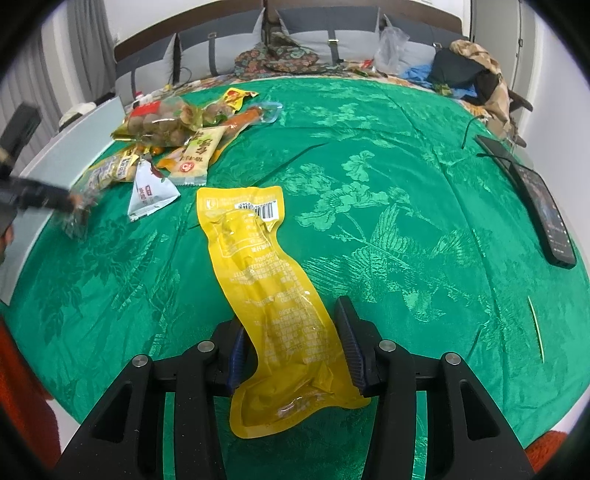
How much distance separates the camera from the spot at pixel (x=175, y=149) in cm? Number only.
26.9
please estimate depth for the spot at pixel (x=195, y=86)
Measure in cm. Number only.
88.1
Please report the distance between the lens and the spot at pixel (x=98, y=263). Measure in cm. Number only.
15.8
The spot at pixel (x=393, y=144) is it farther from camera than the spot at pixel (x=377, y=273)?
yes
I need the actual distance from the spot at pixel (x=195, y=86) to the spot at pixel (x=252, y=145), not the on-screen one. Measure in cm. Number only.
103.4
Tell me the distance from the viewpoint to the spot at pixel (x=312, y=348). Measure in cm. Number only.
9.7
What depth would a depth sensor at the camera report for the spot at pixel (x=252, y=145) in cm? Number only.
24.7
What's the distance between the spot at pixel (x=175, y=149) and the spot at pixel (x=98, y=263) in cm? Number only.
18.7
